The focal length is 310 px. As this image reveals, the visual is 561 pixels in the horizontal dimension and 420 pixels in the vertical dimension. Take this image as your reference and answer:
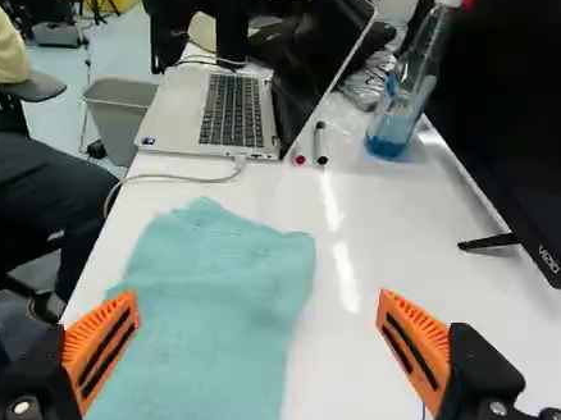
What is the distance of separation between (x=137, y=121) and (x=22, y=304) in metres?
0.881

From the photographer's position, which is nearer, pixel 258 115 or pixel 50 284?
pixel 258 115

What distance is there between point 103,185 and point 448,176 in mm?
660

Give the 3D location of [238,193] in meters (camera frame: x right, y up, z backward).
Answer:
(-0.058, 0.022, -0.422)

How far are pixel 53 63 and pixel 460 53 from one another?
9.624 ft

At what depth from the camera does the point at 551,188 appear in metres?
0.351

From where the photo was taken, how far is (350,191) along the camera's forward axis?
46.7cm

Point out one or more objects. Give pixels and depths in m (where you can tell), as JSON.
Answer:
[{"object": "green towel", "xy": [203, 320], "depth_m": 0.251}, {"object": "open laptop", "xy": [231, 109], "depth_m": 0.565}, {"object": "black monitor", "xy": [560, 91], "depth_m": 0.349}, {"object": "spray bottle", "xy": [404, 95], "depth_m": 0.487}, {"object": "white cable", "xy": [182, 177]}]

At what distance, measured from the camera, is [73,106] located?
76.27 inches

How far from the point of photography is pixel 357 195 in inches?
18.30

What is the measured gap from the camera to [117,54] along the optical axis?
2618 mm

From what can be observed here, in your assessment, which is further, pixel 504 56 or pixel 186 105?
pixel 186 105

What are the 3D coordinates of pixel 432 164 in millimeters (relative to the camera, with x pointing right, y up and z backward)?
(259, 77, -560)

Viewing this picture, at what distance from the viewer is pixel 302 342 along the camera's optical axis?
283 millimetres

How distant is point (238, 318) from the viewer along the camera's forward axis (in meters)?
0.262

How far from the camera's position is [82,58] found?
8.148 feet

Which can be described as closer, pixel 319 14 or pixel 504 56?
pixel 504 56

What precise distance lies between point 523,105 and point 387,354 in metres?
0.332
